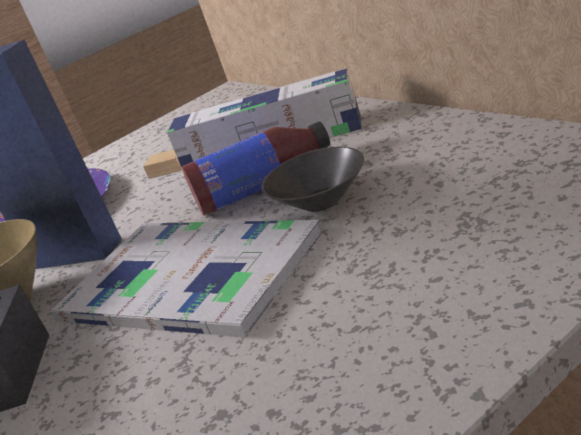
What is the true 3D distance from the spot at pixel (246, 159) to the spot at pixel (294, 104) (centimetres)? approximately 12.3 centimeters
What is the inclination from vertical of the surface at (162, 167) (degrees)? approximately 1 deg
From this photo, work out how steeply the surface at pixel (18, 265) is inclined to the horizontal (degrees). approximately 67 deg
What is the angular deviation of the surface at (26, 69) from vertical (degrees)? approximately 0 deg
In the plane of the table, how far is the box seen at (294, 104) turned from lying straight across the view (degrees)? approximately 3 deg
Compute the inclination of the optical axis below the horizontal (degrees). approximately 27 deg
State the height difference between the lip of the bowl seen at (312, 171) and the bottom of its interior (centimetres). approximately 3.0 centimeters
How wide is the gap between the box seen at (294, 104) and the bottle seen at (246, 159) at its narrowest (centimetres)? approximately 4.1 centimeters
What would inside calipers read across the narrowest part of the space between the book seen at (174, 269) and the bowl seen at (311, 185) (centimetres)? approximately 1.5 centimeters
